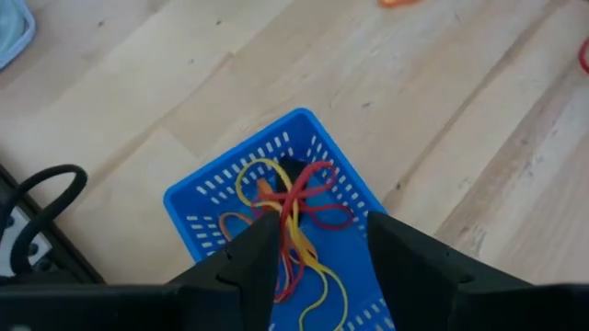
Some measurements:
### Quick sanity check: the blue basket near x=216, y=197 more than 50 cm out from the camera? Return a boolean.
false

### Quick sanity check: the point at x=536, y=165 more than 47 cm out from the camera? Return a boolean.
false

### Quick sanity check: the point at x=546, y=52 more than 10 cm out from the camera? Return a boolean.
true

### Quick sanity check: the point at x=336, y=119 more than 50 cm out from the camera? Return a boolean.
false

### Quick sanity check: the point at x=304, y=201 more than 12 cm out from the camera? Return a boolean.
true

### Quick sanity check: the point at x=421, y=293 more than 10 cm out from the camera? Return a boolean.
false

